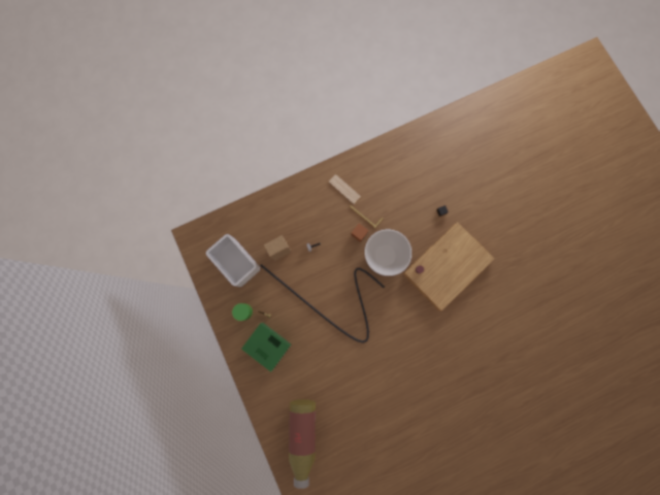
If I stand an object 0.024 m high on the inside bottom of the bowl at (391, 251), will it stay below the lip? Yes
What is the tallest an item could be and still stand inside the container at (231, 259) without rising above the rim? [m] Around 0.043 m
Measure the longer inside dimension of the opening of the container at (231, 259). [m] Around 0.092 m
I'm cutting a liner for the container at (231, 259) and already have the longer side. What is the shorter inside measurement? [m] Around 0.057 m
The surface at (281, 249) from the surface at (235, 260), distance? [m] Around 0.133 m
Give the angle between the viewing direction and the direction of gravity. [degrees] Around 9 degrees
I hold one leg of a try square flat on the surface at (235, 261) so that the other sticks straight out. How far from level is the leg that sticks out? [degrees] Around 90 degrees
